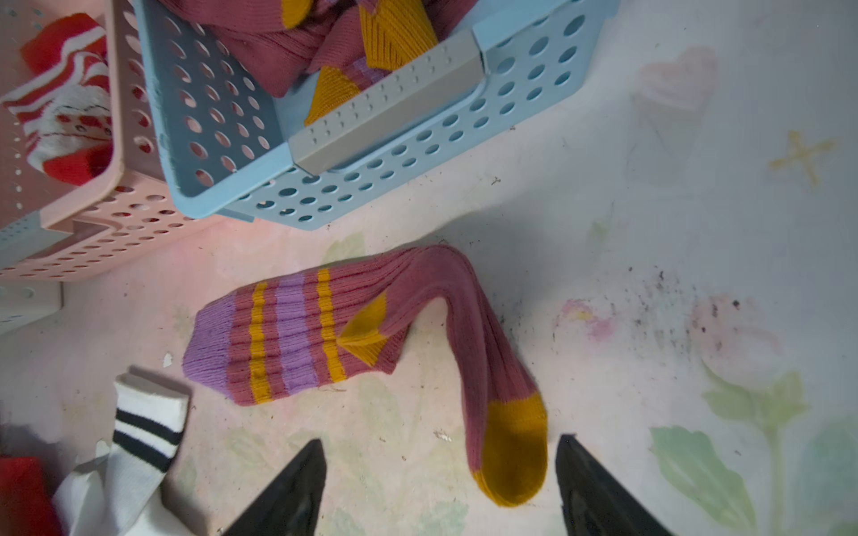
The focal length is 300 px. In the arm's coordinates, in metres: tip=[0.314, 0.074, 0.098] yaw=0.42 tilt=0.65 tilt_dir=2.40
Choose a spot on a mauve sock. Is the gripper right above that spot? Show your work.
Mauve sock: pixel (325, 333)
Spot straight below the gripper: (459, 411)
Gap right in the image ~ -0.098 m
Gap up in the image ~ 0.027 m
Image right, in the arm's axes = (cos(yaw), sin(yaw)) = (cos(0.42), sin(0.42)) = (0.913, 0.408)
Image up, in the arm's axes = (-sin(yaw), cos(yaw)) = (-0.408, 0.913)
Move = gap right * image right + gap up * image up = -0.098 * (0.913, 0.408) + 0.027 * (-0.408, 0.913) = (-0.100, -0.015) m
New position = tip + move = (0.314, 0.074) + (-0.100, -0.015) = (0.214, 0.059) m
Length of the move = sqrt((-0.100)**2 + (-0.015)**2) = 0.101 m
Lined up (within 0.02 m)? 0.101 >= 0.02, so no
